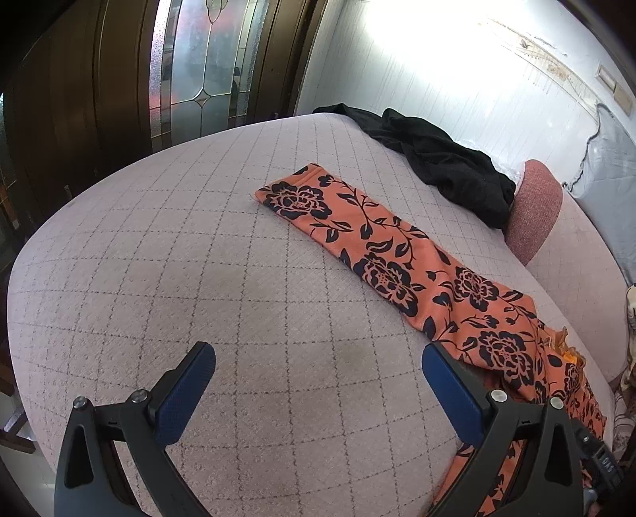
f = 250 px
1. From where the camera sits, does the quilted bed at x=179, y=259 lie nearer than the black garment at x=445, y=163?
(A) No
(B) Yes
B
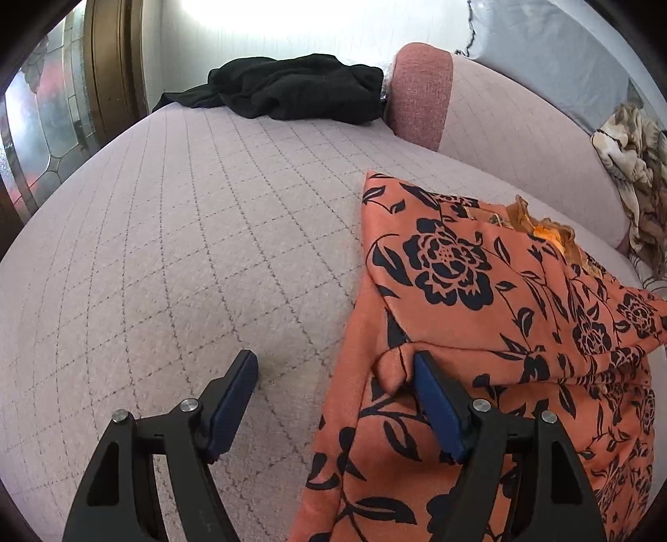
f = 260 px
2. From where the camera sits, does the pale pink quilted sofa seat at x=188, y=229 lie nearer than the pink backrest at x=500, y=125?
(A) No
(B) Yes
B
